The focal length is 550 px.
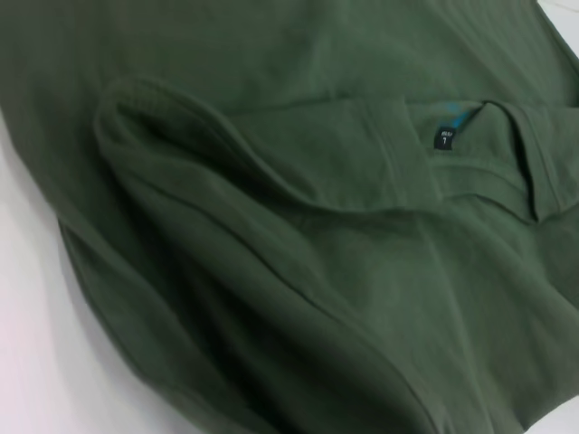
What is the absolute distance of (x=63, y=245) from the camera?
0.638 ft

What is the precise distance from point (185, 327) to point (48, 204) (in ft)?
0.213

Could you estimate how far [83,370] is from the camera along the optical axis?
7.16 inches

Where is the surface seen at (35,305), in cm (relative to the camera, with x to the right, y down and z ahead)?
(-8.1, 2.8, 18.1)

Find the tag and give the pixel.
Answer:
[443, 139]

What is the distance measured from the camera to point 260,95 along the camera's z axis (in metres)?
0.270

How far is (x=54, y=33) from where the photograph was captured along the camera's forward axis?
0.219m

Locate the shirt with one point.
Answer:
(272, 272)

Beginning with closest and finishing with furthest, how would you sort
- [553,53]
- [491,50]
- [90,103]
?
[90,103]
[491,50]
[553,53]

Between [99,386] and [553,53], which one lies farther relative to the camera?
[553,53]

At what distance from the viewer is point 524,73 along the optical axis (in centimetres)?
45.1

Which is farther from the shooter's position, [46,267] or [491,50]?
[491,50]

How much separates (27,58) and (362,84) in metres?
0.182

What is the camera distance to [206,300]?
20.2 centimetres

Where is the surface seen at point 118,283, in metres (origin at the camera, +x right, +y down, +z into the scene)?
(-0.058, 0.022, 0.194)

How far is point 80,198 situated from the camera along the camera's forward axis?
198 mm

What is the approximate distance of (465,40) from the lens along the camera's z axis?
415mm

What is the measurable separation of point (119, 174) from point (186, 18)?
0.331 feet
